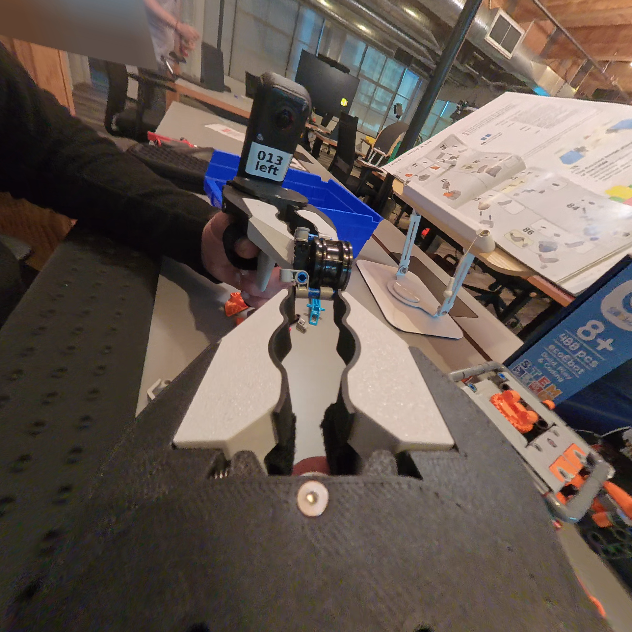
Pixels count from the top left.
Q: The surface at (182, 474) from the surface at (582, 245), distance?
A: 16.6 in
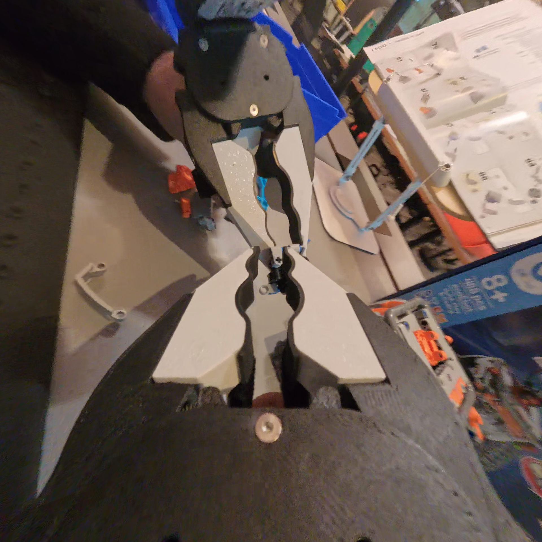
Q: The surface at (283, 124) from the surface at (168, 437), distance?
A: 7.3 in
